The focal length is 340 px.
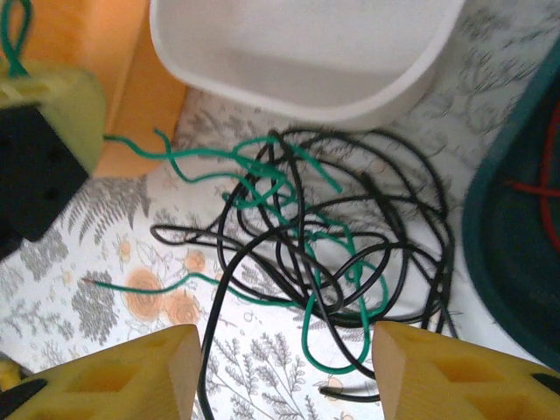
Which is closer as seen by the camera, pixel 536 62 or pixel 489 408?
pixel 489 408

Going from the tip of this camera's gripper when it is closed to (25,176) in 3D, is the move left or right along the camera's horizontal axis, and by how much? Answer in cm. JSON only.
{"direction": "left", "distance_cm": 9.1}

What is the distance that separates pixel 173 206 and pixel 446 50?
0.682 ft

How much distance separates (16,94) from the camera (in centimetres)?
11.7

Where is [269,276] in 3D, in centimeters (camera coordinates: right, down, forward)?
(-0.9, 4.3, 22.4)

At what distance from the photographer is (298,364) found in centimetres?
21.3

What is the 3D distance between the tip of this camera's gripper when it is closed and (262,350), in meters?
0.144

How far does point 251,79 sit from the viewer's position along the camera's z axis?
0.235 meters

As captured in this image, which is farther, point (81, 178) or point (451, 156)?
point (451, 156)

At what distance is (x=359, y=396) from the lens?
19.5 centimetres

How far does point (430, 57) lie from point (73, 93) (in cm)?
13.5

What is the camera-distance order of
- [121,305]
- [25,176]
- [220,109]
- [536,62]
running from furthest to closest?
[121,305], [220,109], [536,62], [25,176]

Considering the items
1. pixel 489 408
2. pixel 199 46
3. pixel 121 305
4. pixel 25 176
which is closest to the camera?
pixel 489 408

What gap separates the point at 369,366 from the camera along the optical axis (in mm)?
195

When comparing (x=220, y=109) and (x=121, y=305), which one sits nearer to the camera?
(x=220, y=109)

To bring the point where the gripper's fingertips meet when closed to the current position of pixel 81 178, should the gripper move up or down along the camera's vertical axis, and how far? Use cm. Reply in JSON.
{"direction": "up", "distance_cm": 4.8}

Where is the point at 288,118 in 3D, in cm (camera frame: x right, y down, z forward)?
(0.4, -6.0, 22.4)

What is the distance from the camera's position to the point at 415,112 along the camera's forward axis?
191 millimetres

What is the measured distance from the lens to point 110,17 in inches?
11.78

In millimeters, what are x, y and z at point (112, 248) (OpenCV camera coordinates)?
(-144, 32, 288)

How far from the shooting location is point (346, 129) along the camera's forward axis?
0.668 feet

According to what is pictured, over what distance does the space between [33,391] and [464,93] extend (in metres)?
0.209

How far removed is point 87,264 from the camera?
0.987ft

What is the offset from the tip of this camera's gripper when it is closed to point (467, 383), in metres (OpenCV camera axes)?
(0.032, -0.004, -0.032)

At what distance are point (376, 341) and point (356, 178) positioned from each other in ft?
0.410

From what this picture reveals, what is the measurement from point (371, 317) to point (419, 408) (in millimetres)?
132

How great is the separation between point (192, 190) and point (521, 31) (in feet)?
0.722
